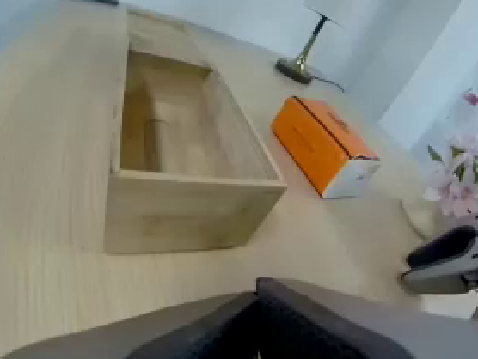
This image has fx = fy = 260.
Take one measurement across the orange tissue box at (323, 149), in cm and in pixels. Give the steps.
Physical size ≈ 17.2 cm
Endpoints: (283, 105), (361, 190)
Apparent size = √((361 − 283)² + (190 − 105)²) = 115 px
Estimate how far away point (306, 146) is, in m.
0.363
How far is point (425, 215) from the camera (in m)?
0.405
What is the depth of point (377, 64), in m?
1.208
